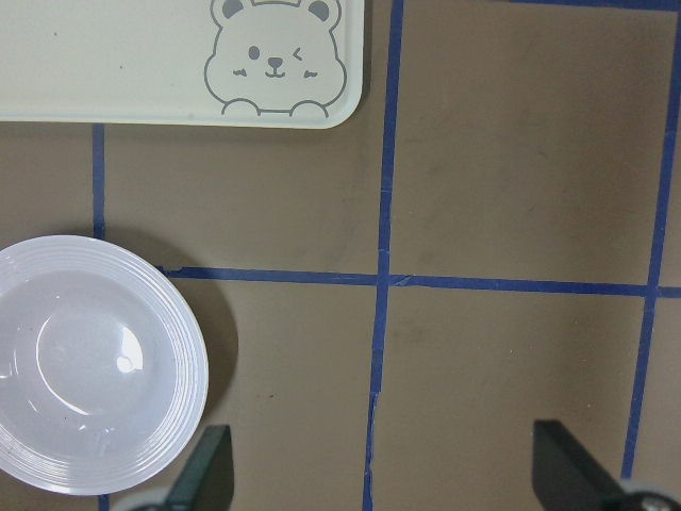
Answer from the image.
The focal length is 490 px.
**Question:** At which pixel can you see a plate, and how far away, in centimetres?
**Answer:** <90, 361>, 43.4 centimetres

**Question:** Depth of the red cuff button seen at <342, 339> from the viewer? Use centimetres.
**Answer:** This image doesn't seem to have a red cuff button in it.

